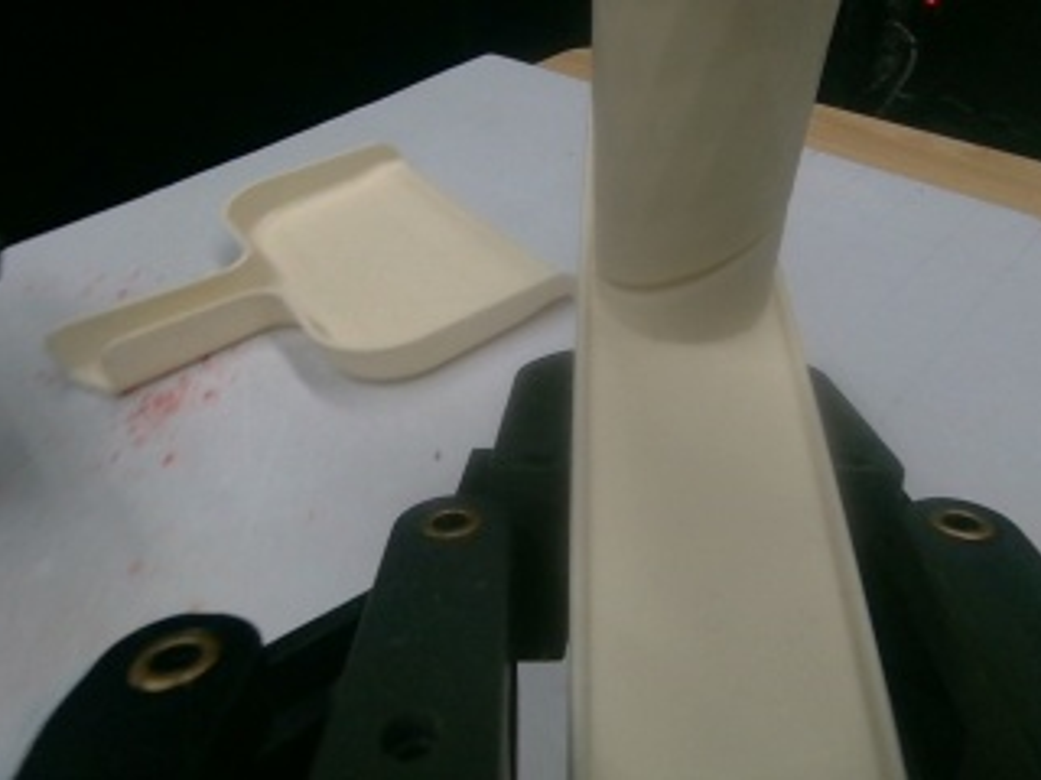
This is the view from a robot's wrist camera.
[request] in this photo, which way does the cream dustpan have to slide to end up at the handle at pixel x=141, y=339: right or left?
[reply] left
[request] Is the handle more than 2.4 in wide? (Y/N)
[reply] N
